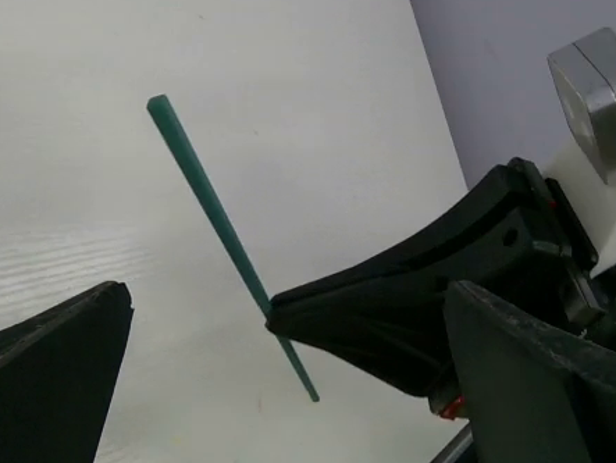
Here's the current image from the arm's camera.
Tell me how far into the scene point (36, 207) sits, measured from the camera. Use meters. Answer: Roughly 0.308 meters
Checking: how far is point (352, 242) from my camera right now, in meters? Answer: Roughly 0.537 meters
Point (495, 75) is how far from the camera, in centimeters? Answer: Roughly 81.9 centimeters
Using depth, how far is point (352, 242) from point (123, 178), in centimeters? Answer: Roughly 24.9 centimeters
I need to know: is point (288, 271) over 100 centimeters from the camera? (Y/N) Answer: N
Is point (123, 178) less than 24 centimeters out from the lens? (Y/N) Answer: N
